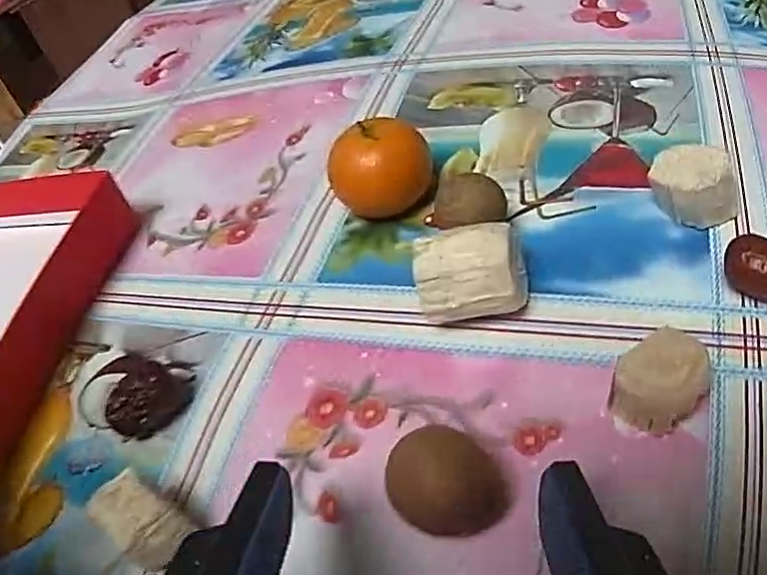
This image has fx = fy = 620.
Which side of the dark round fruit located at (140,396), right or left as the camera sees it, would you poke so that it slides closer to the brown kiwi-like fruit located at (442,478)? left
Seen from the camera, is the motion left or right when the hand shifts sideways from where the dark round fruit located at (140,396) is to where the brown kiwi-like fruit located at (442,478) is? right
